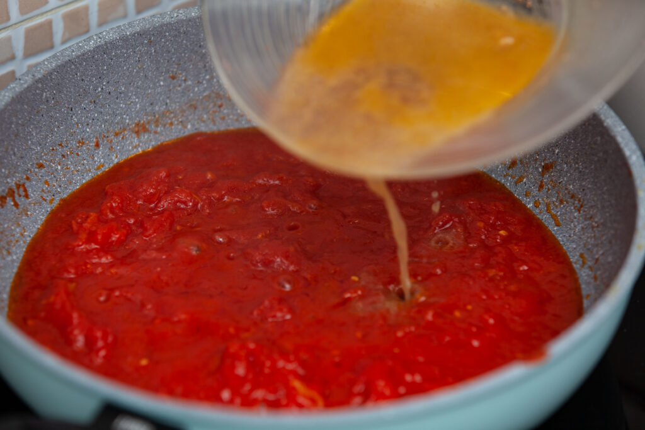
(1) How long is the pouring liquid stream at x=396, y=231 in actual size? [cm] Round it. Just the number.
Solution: 5
